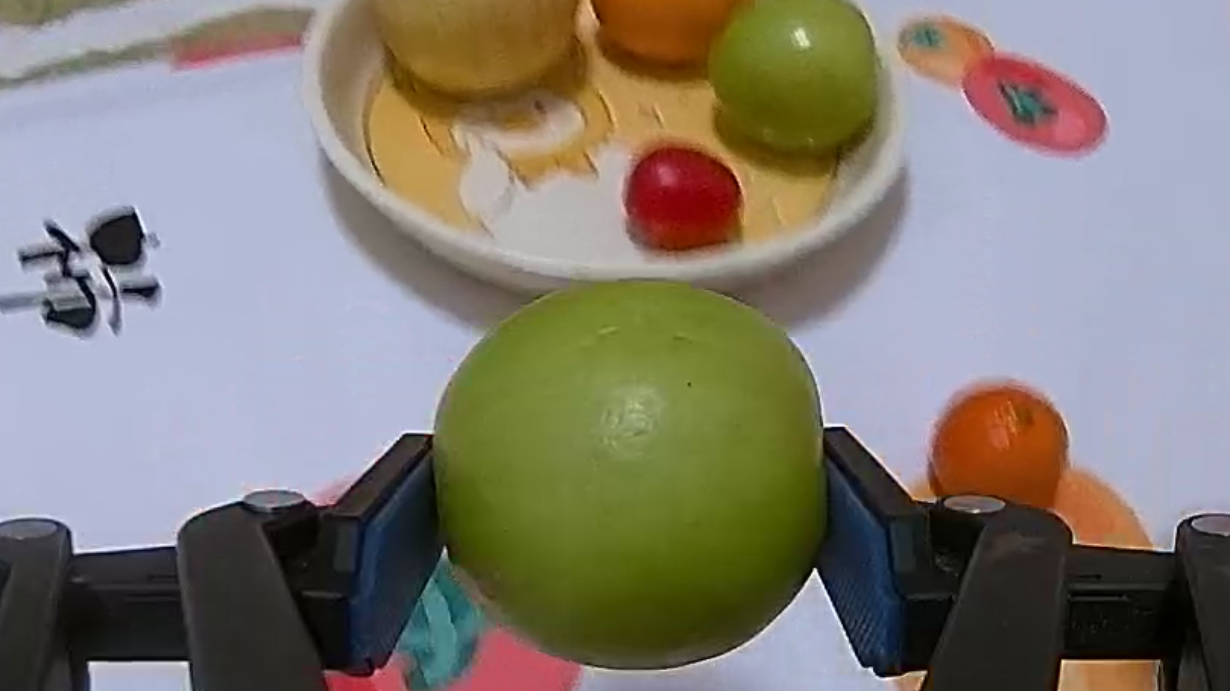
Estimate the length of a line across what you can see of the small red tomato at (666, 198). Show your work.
Physical size ≈ 3.5 cm
Edge pixels: (624, 198), (741, 198)
Apparent size = 741 − 624 = 117 px
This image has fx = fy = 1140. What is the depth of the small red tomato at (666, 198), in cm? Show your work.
Depth = focal length × physical size / apparent size = 1140 × 3.5 / 117 = 34.1 cm
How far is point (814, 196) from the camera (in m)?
0.37
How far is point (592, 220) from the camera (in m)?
0.35
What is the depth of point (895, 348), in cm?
33.1
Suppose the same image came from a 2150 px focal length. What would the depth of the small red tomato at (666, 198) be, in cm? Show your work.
Depth = focal length × physical size / apparent size = 2150 × 3.5 / 117 = 64.3 cm
